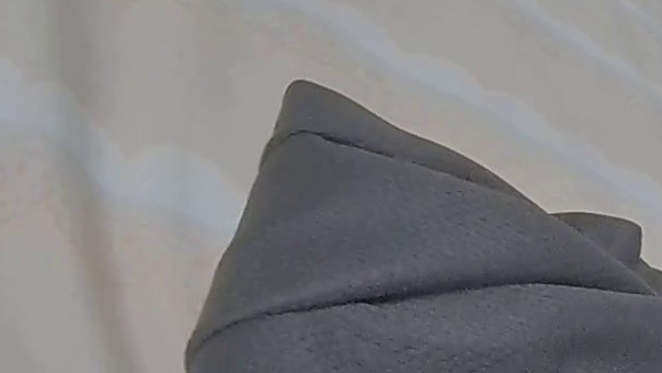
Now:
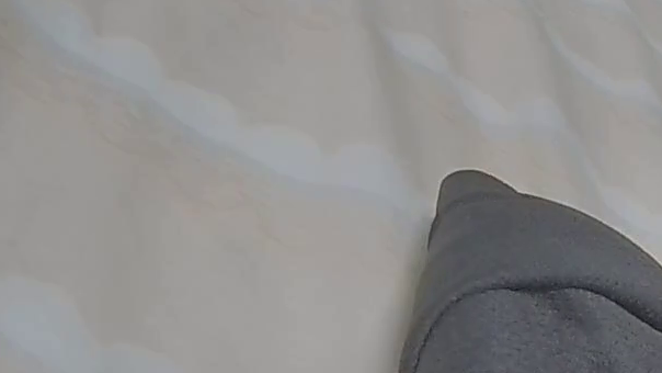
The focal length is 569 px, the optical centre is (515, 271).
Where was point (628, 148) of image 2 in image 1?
out of view
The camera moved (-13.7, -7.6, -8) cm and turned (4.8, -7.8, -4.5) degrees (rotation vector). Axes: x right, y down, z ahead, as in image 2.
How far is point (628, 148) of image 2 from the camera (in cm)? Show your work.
In image 1: out of view, so can't triangulate
Depth ≈ 25.3 cm
